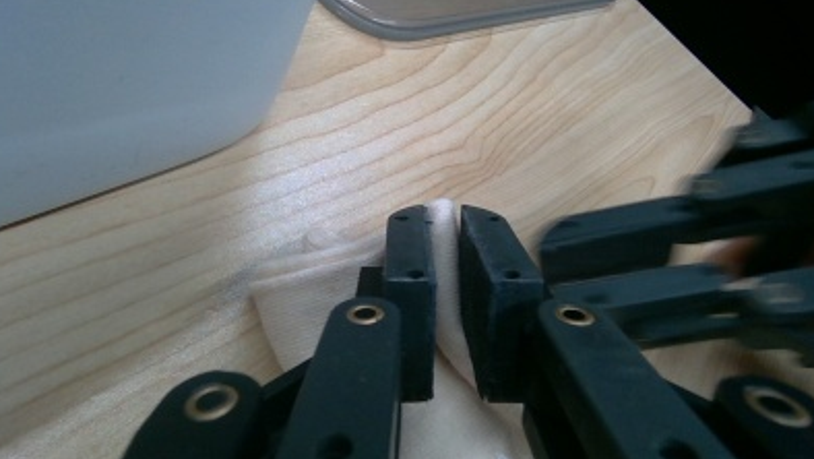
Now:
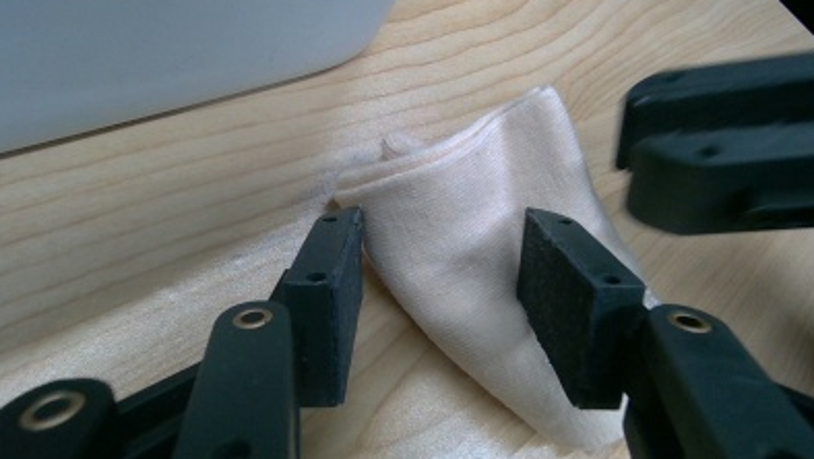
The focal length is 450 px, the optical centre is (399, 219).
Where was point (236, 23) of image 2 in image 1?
[79, 130]
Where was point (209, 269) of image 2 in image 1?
[63, 412]
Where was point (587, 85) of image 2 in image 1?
[501, 138]
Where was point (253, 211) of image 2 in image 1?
[122, 330]
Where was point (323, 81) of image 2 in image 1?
[211, 164]
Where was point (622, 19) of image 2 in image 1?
[533, 66]
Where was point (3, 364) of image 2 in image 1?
out of view
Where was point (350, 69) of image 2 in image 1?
[243, 147]
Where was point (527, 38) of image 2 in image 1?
[438, 94]
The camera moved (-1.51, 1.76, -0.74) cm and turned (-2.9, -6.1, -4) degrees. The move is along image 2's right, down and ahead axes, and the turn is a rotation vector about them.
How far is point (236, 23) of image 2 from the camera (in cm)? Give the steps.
Match in image 1: (79, 130)
Lens distortion: small
Without the rotation = (79, 130) rotated by (2.9, 6.1, 4) degrees = (150, 93)
Disparity in x = 150 − 236 = -86 px
Pixels from centre = 150 − 399 = -249 px
Depth = (focal length × move right − pixels from centre × move ahead) ÷ disparity = (450 × (-1.51) − (-249) × (-0.74)) ÷ (-86) = (-679.5 − 184.26) ÷ (-86) = -863.76 ÷ (-86) = 10.0 cm
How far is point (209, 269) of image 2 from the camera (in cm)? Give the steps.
Match in image 1: (63, 412)
Lens distortion: small
Without the rotation = (63, 412) rotated by (2.9, 6.1, 4) degrees = (127, 353)
Disparity in y = 353 − 269 = 84 px
Pixels from centre = 353 − 219 = 134 px
Depth = (focal length × move down − pixels from centre × move ahead) ÷ disparity = (450 × 1.76 − 134 × (-0.74)) ÷ 84 = (792 − (-99.16)) ÷ 84 = 891.16 ÷ 84 = 10.6 cm
